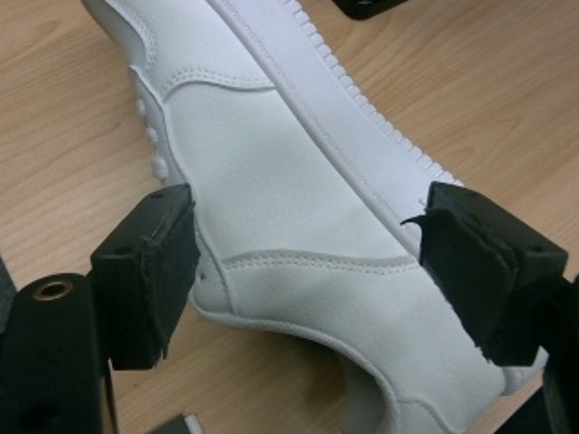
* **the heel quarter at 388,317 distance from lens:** 14 centimetres
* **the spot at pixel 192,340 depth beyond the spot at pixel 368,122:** 4 centimetres
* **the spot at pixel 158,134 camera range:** 15 centimetres
